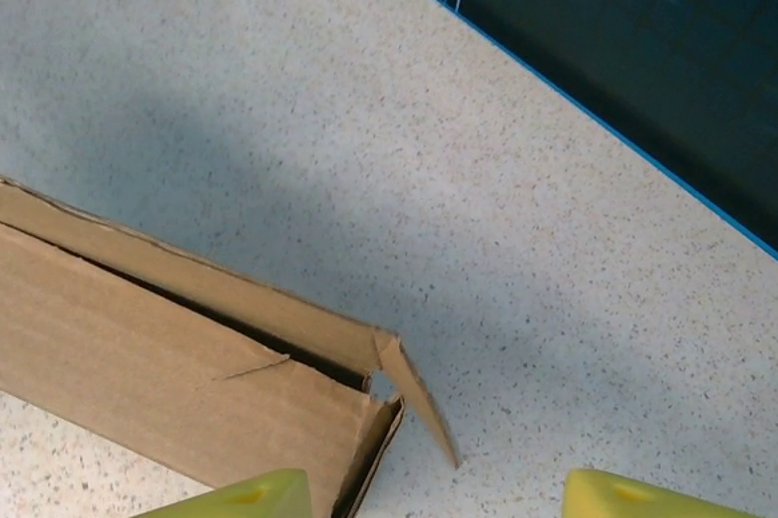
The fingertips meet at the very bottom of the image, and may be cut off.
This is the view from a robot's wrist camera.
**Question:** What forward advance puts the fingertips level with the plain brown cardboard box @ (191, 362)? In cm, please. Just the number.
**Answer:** 7.5

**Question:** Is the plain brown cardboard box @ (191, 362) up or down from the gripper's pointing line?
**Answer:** down

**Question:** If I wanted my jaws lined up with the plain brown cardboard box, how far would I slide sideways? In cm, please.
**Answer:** 7.9 left

